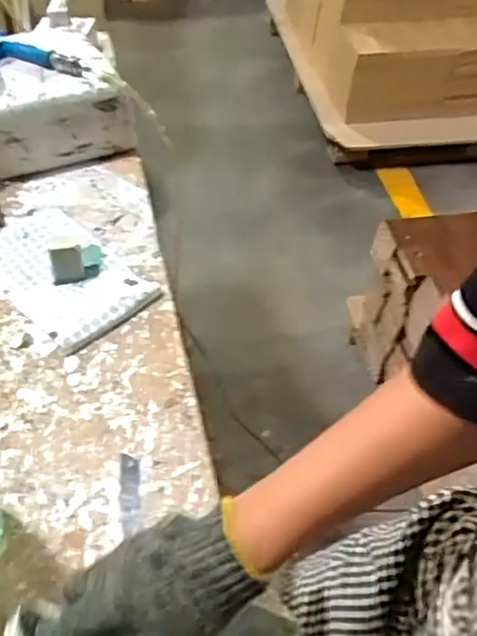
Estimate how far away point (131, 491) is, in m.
0.533
